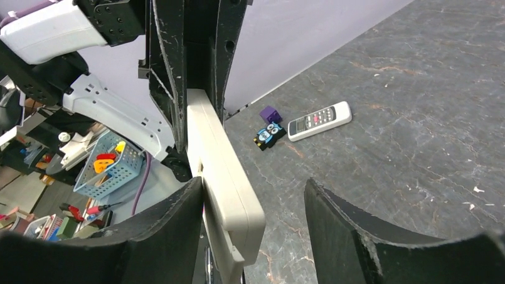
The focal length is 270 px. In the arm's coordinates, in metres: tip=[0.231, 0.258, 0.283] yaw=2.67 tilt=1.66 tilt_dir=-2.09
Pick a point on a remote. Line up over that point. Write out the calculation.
Remote: pixel (222, 170)
Spot straight below the gripper: (254, 181)
Error right in the image ≈ -0.007 m
Error up in the image ≈ -0.005 m (as if seen from straight overhead; perspective puts the point's pixel above the landing spot)
Image right, in the arm's axes = (cos(yaw), sin(yaw)) = (cos(2.67), sin(2.67)) = (-0.891, 0.454)
Image up, in the arm's axes = (-sin(yaw), cos(yaw)) = (-0.454, -0.891)
Move = error right × image right + error up × image up = -0.007 × (-0.891, 0.454) + (-0.005) × (-0.454, -0.891) = (0.009, 0.001) m
Goal = tip + move = (0.231, 0.258) + (0.009, 0.001) = (0.240, 0.259) m
Distance to move = √(0.009² + 0.001²) = 0.009 m
Lined up before the move (within 0.02 m)? 0.009 < 0.02, so yes
